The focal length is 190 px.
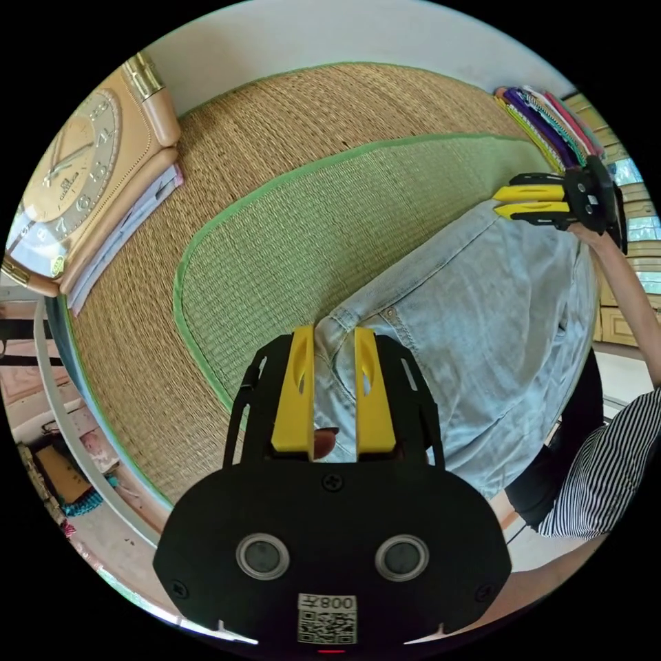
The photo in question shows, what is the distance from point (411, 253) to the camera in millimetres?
198

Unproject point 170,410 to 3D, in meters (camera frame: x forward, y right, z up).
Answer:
(0.192, -0.223, -0.101)

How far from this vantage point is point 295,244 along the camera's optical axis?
190 mm

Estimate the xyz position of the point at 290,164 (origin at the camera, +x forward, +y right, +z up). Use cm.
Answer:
(17.8, -5.4, 20.9)

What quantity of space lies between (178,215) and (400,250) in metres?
0.28

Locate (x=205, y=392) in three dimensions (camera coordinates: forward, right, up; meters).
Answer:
(0.196, -0.156, -0.068)

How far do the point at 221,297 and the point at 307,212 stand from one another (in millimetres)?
133

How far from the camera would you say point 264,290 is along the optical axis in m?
0.19

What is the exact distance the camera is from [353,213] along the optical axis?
0.19 metres

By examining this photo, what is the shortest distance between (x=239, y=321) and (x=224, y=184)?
0.582 feet

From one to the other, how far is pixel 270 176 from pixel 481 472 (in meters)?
0.55

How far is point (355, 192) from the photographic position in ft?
0.62

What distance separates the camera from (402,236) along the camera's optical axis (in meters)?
0.20

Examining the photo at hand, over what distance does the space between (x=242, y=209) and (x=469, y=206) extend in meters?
0.31

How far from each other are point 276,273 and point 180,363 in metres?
0.16

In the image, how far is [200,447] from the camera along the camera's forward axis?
201 mm

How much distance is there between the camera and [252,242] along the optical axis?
0.18 metres

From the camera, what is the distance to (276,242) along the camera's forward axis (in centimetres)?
18.8
